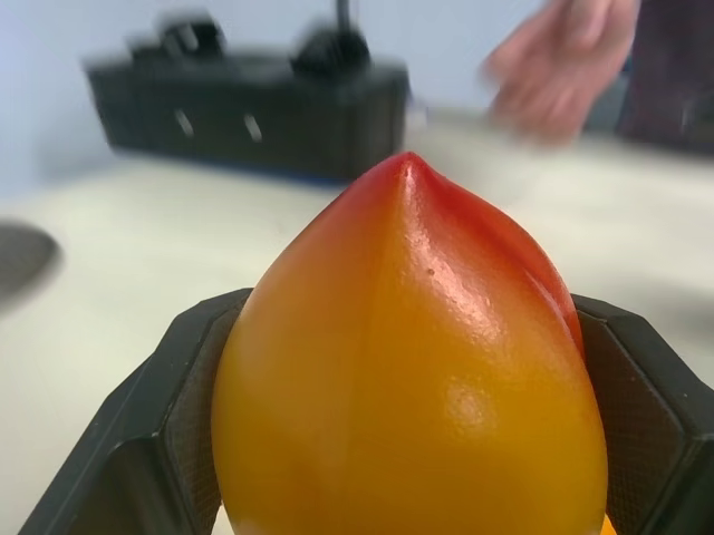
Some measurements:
Q1. distance from camera to pixel (291,514)?
A1. 61mm.

Q2. Length of the straight line joining pixel (291,514) and pixel (365,226)?
A2. 42mm.

Q3. How far are pixel (237,441) and pixel (295,305) from each other?
A3. 22mm.

Q4. how far is pixel (654,351) from pixel (534,308) in real life
A4. 21mm.

Q5. Where along the depth axis is pixel (627,328), counting from the camera?
A5. 72mm.

Q6. Pixel (534,308): more than 120mm from the lens or not?
A6. No.

Q7. Estimate the distance between the camera and pixel (365,226).
A7. 64mm.

Q8. depth from camera for pixel (237,441)
A8. 64mm.

